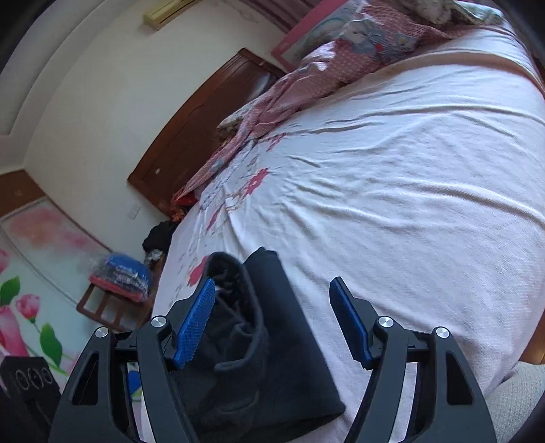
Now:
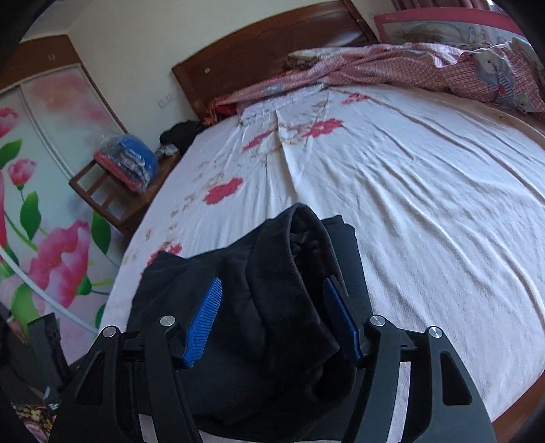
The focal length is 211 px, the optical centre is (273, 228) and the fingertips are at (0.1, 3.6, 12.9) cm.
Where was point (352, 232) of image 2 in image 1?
[273, 255]
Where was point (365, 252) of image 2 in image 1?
[294, 264]
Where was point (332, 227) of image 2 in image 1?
[255, 258]
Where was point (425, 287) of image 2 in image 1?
[347, 264]
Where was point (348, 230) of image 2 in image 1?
[268, 255]
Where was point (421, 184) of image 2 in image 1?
[328, 184]
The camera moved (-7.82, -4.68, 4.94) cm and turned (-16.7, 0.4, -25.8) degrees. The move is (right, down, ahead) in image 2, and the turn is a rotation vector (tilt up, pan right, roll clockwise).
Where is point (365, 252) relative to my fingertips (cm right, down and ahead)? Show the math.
Same point in image 1: (294, 264)
Lens distortion: too large to triangulate
Depth: about 20.5 cm
Right of the camera: about 9.7 cm
Down from the camera: about 2.6 cm
From the fingertips = (right, down, depth) - fingertips = (9.7, 2.6, 20.5) - (0.1, 3.6, 12.9) = (9.6, -1.0, 7.6) cm
If I closed now, would that point be between the fingertips? no
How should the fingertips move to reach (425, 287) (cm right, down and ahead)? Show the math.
Same point in image 1: (347, 264)
Lens distortion: too large to triangulate
Depth: about 15.0 cm
Right of the camera: about 13.9 cm
Down from the camera: about 5.4 cm
From the fingertips = (right, down, depth) - fingertips = (13.9, 5.4, 15.0) - (0.1, 3.6, 12.9) = (13.8, 1.8, 2.1) cm
If I closed now, would that point be between the fingertips? no
